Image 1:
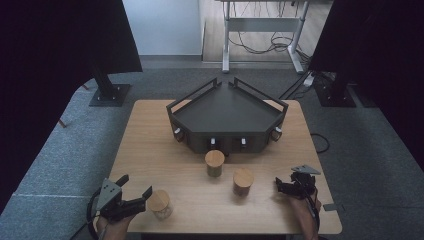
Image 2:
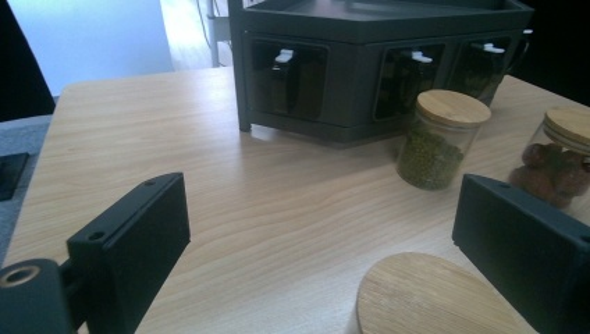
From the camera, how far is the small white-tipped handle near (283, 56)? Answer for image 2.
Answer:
Looks like 0.297 m.
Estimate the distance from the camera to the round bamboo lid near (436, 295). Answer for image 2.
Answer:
That's 0.134 m.
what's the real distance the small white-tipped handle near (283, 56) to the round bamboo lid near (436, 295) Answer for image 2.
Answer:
Around 0.244 m.
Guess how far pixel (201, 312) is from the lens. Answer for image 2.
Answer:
It's about 0.208 m away.
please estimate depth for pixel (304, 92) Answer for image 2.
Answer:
0.326 m, roughly.
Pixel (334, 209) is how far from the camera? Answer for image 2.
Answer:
Estimated at 0.292 m.
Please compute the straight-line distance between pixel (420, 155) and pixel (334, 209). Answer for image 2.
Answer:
Close to 0.105 m.
